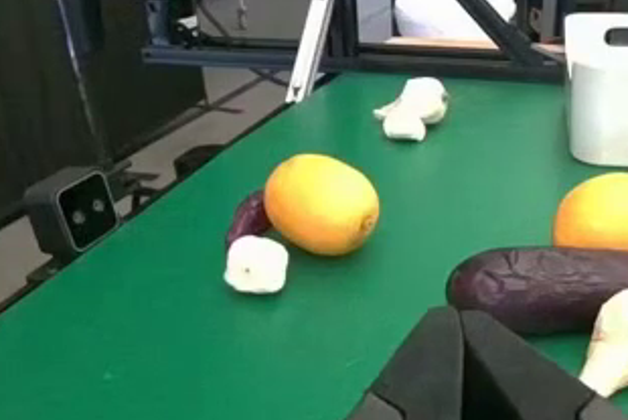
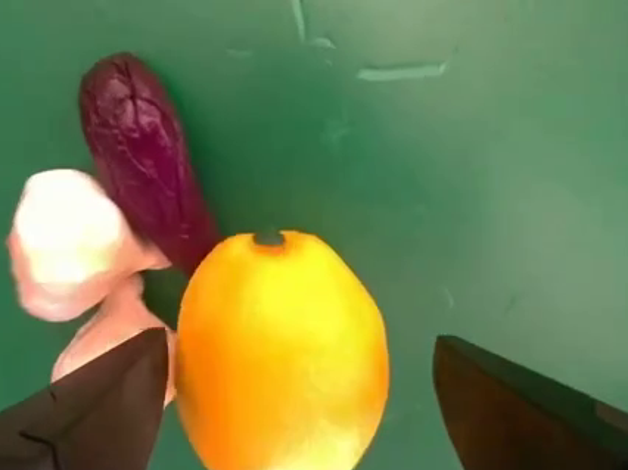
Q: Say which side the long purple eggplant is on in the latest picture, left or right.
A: left
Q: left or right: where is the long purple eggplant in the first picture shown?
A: right
